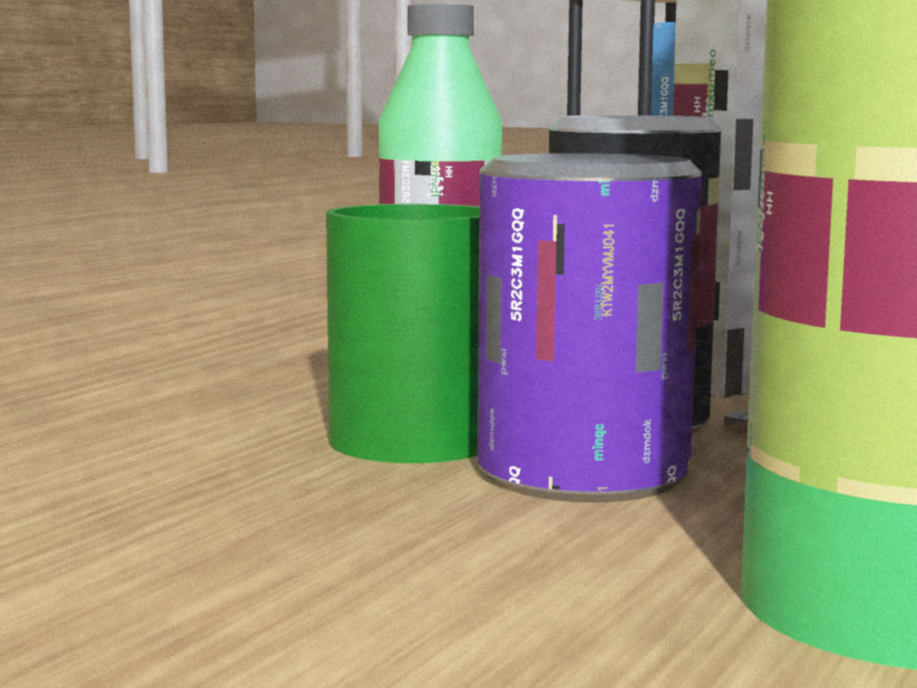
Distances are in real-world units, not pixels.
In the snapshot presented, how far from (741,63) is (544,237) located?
18.8 cm

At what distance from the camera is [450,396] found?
500mm

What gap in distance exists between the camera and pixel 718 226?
1.963ft

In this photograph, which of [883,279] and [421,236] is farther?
[421,236]

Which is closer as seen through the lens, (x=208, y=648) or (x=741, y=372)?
(x=208, y=648)

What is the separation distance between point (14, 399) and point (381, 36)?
13.041ft

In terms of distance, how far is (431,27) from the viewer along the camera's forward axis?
61.9 centimetres

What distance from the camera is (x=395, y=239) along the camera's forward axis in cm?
48.7

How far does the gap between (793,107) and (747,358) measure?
0.293 metres

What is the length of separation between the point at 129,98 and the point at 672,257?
395.0cm

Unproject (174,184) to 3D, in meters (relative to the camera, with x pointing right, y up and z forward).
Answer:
(-0.378, 0.213, 1.851)

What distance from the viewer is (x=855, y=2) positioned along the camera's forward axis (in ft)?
1.018

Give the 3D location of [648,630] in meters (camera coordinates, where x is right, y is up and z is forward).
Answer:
(0.048, -0.072, 0.350)

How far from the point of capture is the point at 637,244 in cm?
43.8

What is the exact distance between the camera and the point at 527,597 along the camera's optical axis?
372 mm

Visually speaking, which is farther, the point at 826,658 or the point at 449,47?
the point at 449,47

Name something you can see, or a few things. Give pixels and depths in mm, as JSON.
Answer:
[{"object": "can", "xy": [587, 323], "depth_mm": 441}]

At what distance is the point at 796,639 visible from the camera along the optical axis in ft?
1.127
